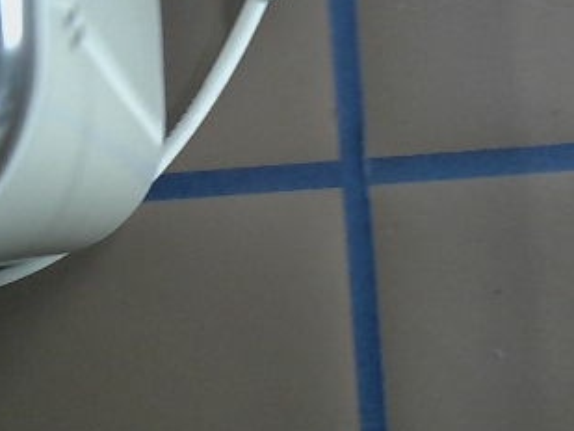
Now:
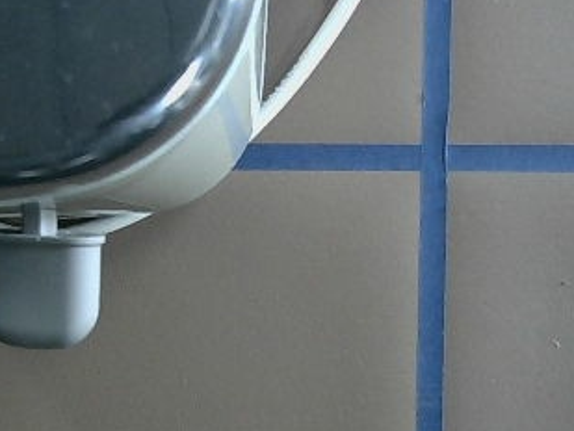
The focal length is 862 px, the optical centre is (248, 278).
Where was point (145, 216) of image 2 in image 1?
[58, 258]
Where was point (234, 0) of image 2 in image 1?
[3, 77]
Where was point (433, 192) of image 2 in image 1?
[356, 208]
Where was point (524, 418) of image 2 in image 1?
out of view
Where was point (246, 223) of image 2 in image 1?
[167, 257]
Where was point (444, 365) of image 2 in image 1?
[384, 385]
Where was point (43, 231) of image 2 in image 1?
out of view
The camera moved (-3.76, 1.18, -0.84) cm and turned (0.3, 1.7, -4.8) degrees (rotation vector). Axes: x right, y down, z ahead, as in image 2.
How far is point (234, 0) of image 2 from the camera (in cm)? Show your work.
Match in image 1: (3, 77)
Lens distortion: small
With the camera's turn undone = (3, 77) rotated by (-0.3, -1.7, 4.8) degrees = (-7, 59)
Shift in x = -7 - 234 = -241 px
Pixels from centre = -7 - 248 = -255 px
Depth = (focal length * move right - pixels from centre * move ahead) / shift = (862 * (-3.76) - (-255) * (-0.84)) / (-241) = (-3241.12 - 214.2) / (-241) = -3455.32 / (-241) = 14.3 cm
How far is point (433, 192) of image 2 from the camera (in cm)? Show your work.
Match in image 1: (356, 208)
Lens distortion: small
With the camera's turn undone = (356, 208) rotated by (-0.3, -1.7, 4.8) degrees = (335, 221)
Shift in x = 335 - 433 = -98 px
Pixels from centre = 335 - 248 = 87 px
Depth = (focal length * move right - pixels from centre * move ahead) / shift = (862 * (-3.76) - 87 * (-0.84)) / (-98) = (-3241.12 - (-73.08)) / (-98) = -3168.04 / (-98) = 32.3 cm
